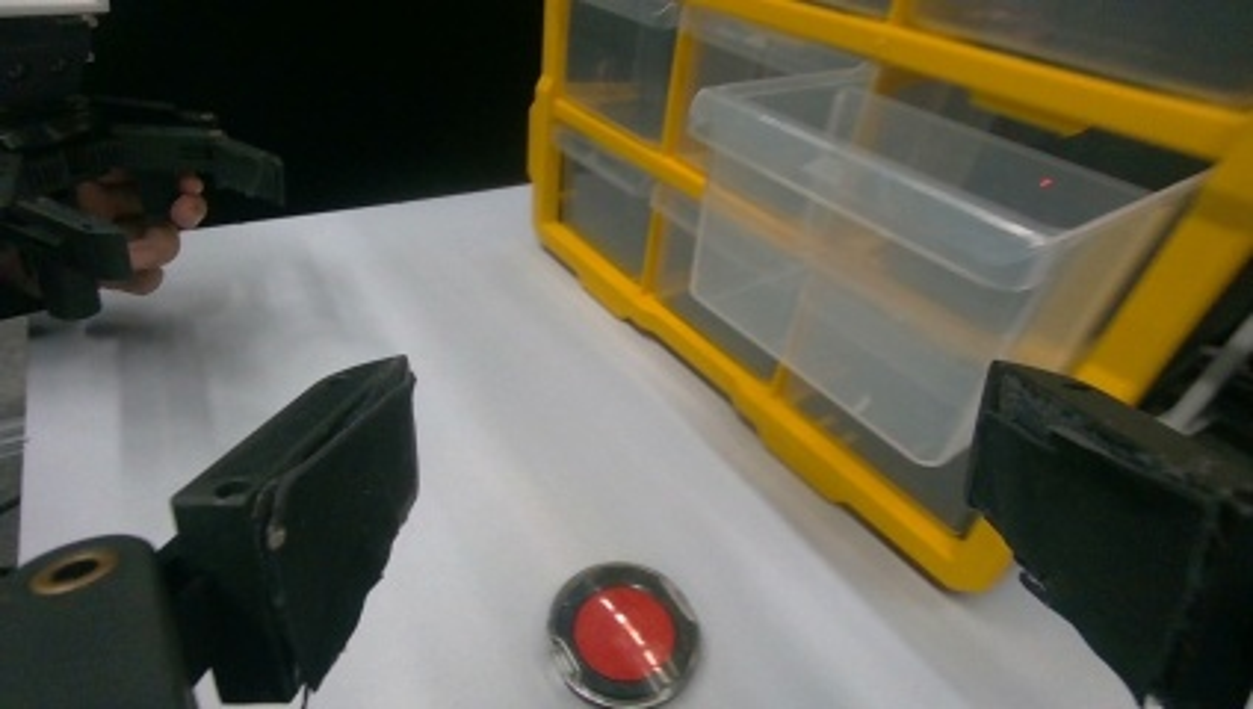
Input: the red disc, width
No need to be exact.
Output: 38 millimetres
